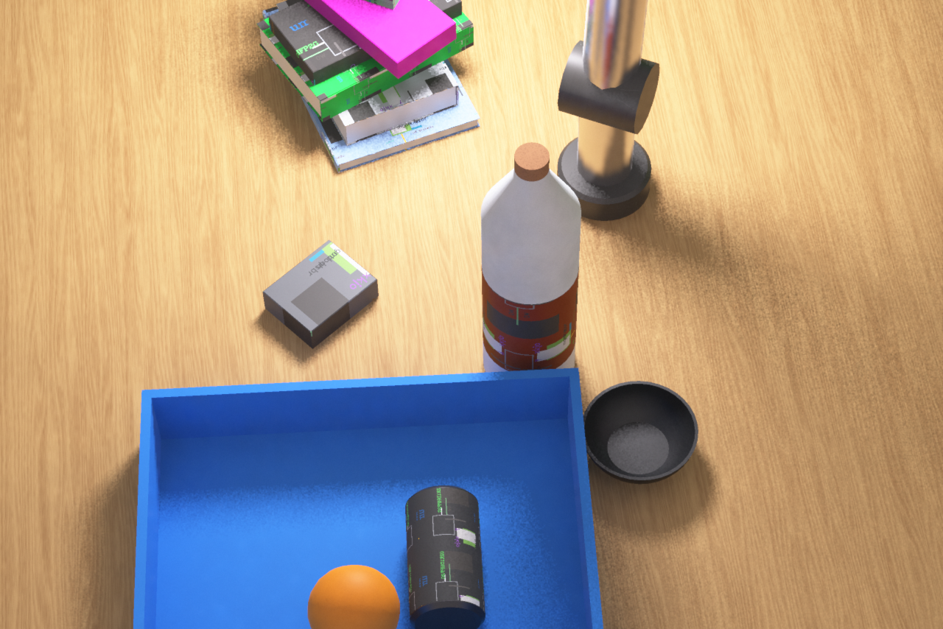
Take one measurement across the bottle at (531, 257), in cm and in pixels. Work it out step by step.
Actual size ≈ 8.5 cm
Edges: (482, 257), (578, 257)
Size in pixels = 578 - 482 = 96 px
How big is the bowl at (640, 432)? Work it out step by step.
Actual size ≈ 10.4 cm
Edges: (585, 432), (698, 432)
Size in pixels = 698 - 585 = 113 px
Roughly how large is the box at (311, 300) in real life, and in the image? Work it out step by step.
Actual size ≈ 9.3 cm
Edges: (283, 323), (357, 264)
Size in pixels = √((357 - 283)² + (323 - 264)²) = 95 px
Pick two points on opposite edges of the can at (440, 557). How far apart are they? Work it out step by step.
Actual size ≈ 6.5 cm
Edges: (407, 559), (481, 556)
Size in pixels = √((481 - 407)² + (559 - 556)²) = 74 px
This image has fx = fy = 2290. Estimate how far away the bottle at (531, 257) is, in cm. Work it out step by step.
Depth = focal length · actual size / size in pixels = 2290 · 8.5 / 96 = 202.8 cm
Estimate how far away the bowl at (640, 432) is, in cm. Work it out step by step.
Depth = focal length · actual size / size in pixels = 2290 · 10.4 / 113 = 210.8 cm
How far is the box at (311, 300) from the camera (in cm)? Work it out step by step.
Depth = focal length · actual size / size in pixels = 2290 · 9.3 / 95 = 224.2 cm
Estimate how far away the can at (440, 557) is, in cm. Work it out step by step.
Depth = focal length · actual size / size in pixels = 2290 · 6.5 / 74 = 201.1 cm
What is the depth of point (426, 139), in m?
2.344
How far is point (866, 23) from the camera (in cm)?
243.4
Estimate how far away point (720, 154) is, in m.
2.335
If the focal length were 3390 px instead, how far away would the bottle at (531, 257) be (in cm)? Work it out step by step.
Depth = focal length · actual size / size in pixels = 3390 · 8.5 / 96 = 300.2 cm
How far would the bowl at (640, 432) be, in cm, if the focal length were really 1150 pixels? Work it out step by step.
Depth = focal length · actual size / size in pixels = 1150 · 10.4 / 113 = 105.8 cm
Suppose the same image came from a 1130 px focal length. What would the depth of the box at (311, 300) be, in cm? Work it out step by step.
Depth = focal length · actual size / size in pixels = 1130 · 9.3 / 95 = 110.6 cm
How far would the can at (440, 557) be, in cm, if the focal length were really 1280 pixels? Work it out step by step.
Depth = focal length · actual size / size in pixels = 1280 · 6.5 / 74 = 112.4 cm
